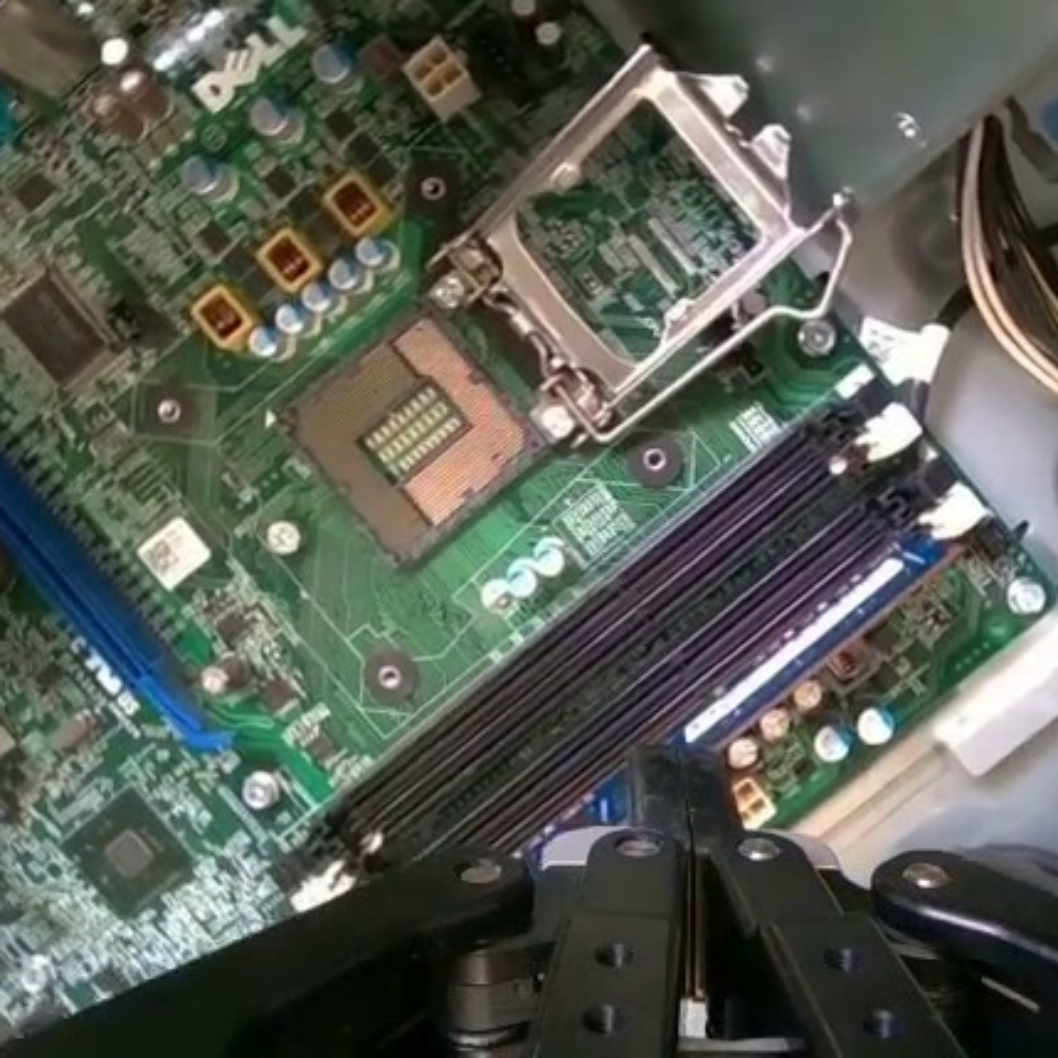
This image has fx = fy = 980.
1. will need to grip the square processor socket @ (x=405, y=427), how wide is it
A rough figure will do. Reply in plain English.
For the square processor socket @ (x=405, y=427), the width is 4 cm.
